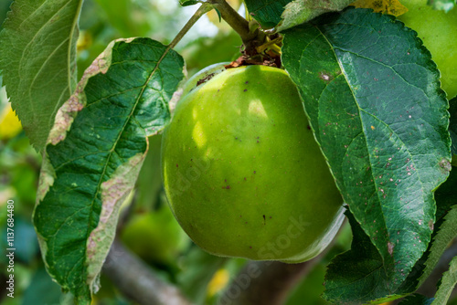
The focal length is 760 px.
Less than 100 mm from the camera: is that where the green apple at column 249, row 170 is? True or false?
False.

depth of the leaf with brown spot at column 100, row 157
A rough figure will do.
273 mm.

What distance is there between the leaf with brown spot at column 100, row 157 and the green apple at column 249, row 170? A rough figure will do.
55 mm.

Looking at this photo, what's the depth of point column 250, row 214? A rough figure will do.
287 mm.

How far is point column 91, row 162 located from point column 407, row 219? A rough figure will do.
112 mm.

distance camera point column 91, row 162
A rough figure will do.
273 mm.

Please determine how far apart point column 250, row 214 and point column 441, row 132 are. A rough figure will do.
77 mm.

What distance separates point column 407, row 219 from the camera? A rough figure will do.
251 mm.

